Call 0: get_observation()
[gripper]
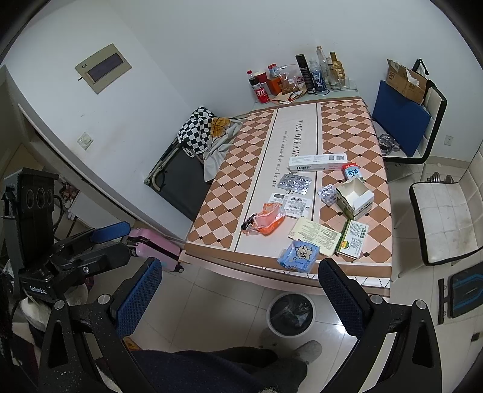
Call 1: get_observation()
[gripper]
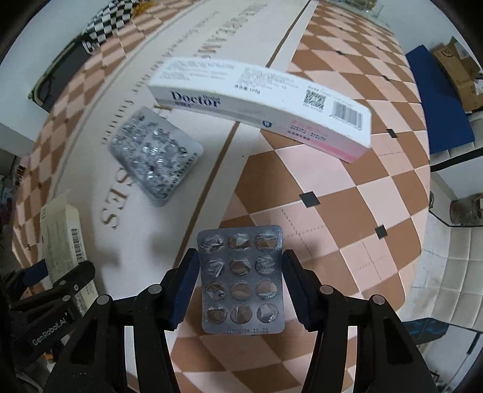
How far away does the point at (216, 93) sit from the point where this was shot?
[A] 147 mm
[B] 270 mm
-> [A]
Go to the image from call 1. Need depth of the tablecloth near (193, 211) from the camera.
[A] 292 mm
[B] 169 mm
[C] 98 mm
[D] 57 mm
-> [B]
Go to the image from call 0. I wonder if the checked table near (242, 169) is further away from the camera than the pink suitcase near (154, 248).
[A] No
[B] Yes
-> [A]
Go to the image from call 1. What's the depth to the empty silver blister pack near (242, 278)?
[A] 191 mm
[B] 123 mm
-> [B]
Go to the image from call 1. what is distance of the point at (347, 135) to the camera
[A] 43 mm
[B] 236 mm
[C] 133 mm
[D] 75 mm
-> [C]
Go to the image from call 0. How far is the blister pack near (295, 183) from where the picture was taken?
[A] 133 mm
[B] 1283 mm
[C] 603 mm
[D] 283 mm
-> [C]
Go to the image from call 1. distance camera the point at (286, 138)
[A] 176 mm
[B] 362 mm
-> [A]
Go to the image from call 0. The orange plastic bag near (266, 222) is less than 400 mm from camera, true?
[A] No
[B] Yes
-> [A]
